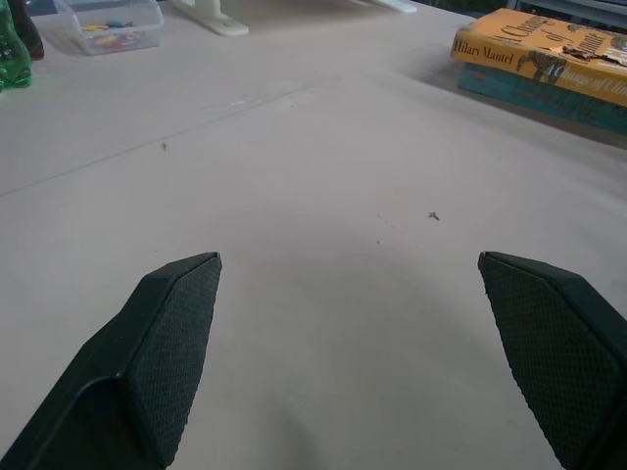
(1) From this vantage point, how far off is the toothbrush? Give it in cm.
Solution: I can't see the toothbrush here.
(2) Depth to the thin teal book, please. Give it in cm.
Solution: About 40.7 centimeters.
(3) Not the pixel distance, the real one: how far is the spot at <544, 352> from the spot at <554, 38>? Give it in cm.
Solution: About 46.6 centimeters.
